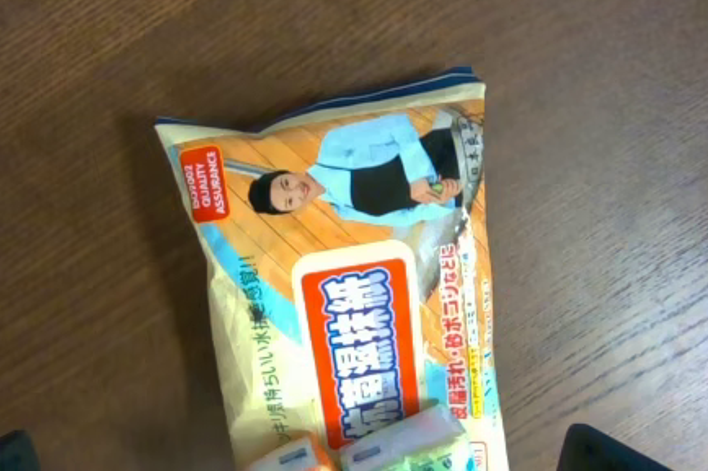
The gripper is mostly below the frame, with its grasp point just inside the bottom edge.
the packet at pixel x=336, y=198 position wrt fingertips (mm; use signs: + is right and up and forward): 13, 7, 127
